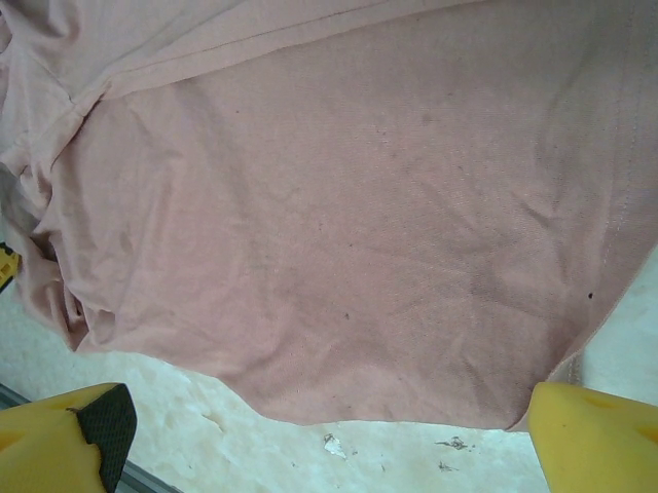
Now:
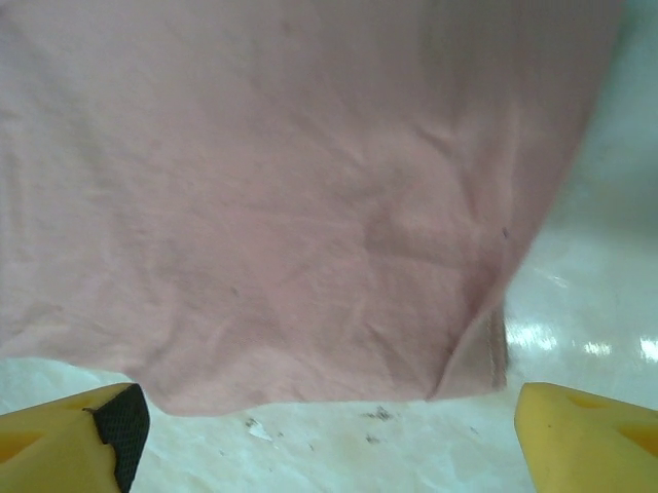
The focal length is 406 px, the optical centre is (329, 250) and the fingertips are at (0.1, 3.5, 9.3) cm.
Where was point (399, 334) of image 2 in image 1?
[489, 368]
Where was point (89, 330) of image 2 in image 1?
[195, 335]
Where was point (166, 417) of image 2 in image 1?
[248, 422]
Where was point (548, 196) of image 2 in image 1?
[631, 270]
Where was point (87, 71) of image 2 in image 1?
[252, 130]
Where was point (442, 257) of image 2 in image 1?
[533, 309]
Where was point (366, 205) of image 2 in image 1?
[474, 259]
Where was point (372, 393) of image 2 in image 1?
[458, 417]
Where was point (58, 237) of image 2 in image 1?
[189, 254]
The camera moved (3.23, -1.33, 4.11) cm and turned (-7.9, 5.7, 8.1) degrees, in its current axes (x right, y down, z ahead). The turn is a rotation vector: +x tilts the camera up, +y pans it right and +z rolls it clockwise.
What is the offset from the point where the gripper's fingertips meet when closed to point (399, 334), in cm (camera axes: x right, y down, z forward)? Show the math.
In image 1: (489, 368)
Lens distortion: small
Corrected for the turn = (489, 368) rotated by (7.9, -5.7, -8.1) degrees = (451, 287)
Parallax in x = 451 − 399 = 52 px
Pixels from centre = 451 − 329 = 122 px
Depth = (focal length × move right − pixels from centre × move ahead) / parallax = (406 × 3.23 − 122 × 4.11) / 52 = (1311.38 − 501.42) / 52 = 809.96 / 52 = 15.6 cm
Right of the camera = (x − centre x) × depth / focal length = (399 − 329) × 15.6 / 406 = 2.7 cm
Down from the camera = (y − centre y) × depth / focal length = (334 − 250) × 15.6 / 406 = 3.2 cm
From the fingertips = (right, down, depth) − fingertips = (2.7, 3.2, 15.6) − (0.1, 3.5, 9.3) = (2.6, -0.3, 6.3) cm
Would closing now pinch that exact spot? no
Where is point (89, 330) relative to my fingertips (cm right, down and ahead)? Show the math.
In image 1: (195, 335)
Lens distortion: small
Corrected for the turn = (195, 335) rotated by (7.9, -5.7, -8.1) degrees = (162, 301)
Parallax in x = 162 − 89 = 73 px
Pixels from centre = 162 − 329 = -167 px
Depth = (focal length × move right − pixels from centre × move ahead) / parallax = (406 × 3.23 − (-167) × 4.11) / 73 = (1311.38 − (-686.37)) / 73 = 1997.75 / 73 = 27.4 cm
Right of the camera = (x − centre x) × depth / focal length = (89 − 329) × 27.4 / 406 = -16.2 cm
Down from the camera = (y − centre y) × depth / focal length = (330 − 250) × 27.4 / 406 = 5.4 cm
From the fingertips = (right, down, depth) − fingertips = (-16.2, 5.4, 27.4) − (0.1, 3.5, 9.3) = (-16.3, 1.9, 18.1) cm
Would closing now pinch that exact spot? no
